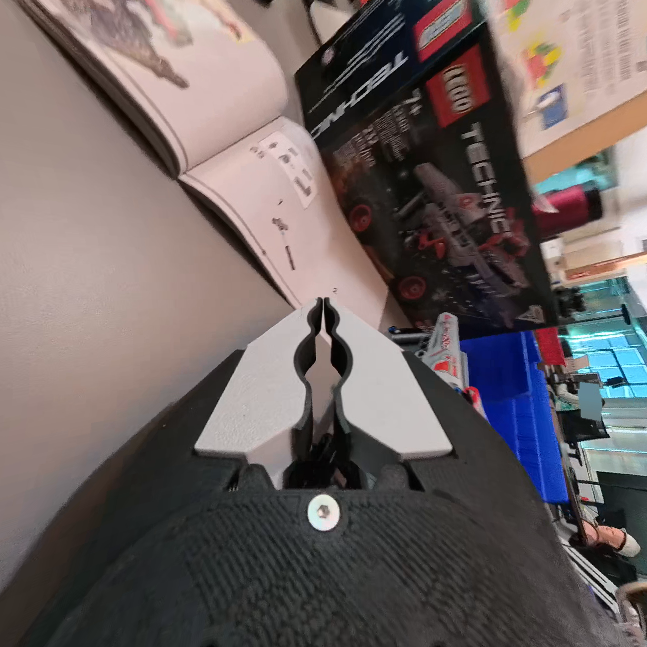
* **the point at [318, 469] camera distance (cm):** 16.4
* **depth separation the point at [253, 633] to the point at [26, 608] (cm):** 4.3
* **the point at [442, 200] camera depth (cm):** 22.2
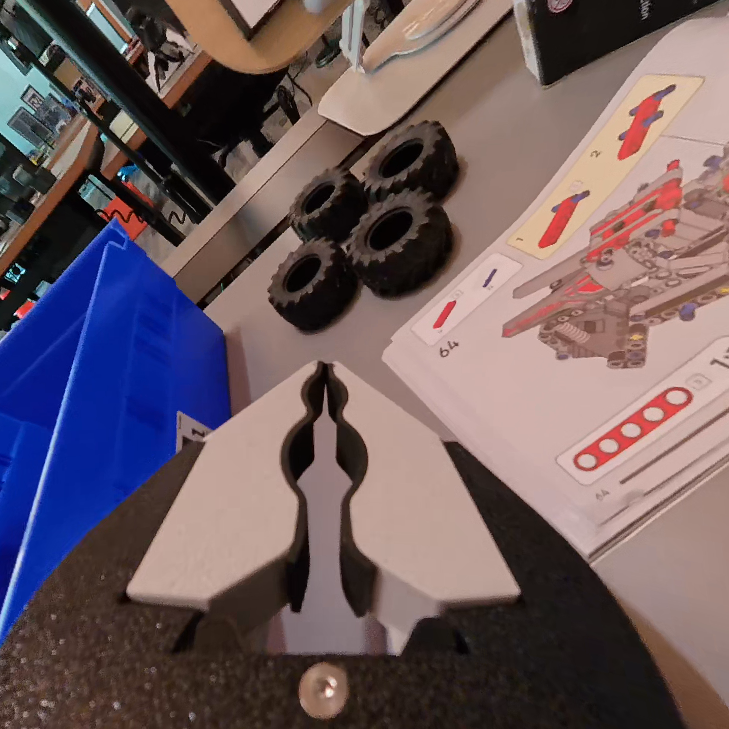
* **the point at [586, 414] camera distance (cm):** 14.7
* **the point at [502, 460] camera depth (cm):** 15.2
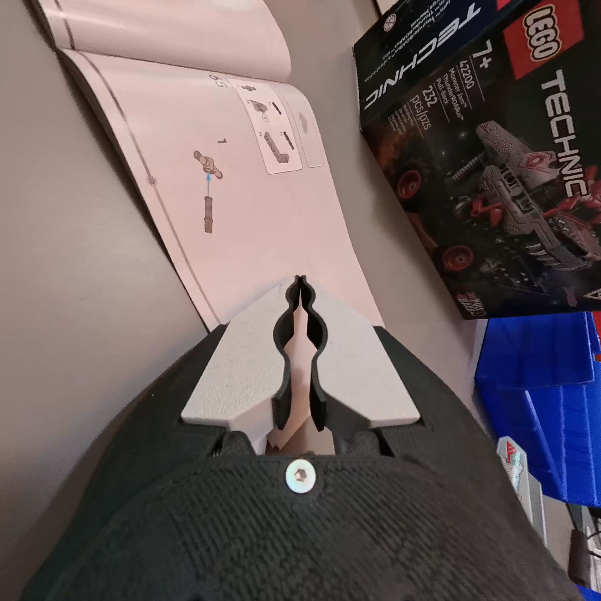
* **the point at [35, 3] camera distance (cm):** 9.2
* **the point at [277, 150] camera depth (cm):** 14.8
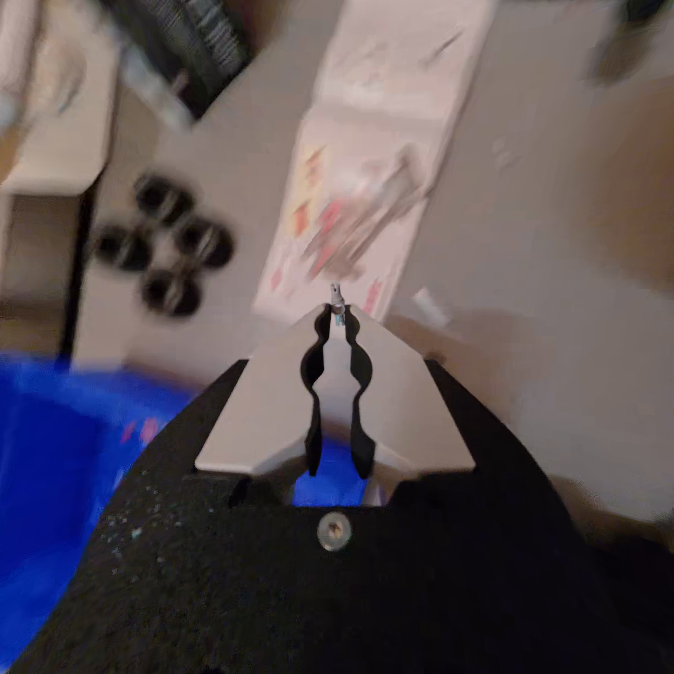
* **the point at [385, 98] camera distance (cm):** 25.0
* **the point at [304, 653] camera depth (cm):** 3.8
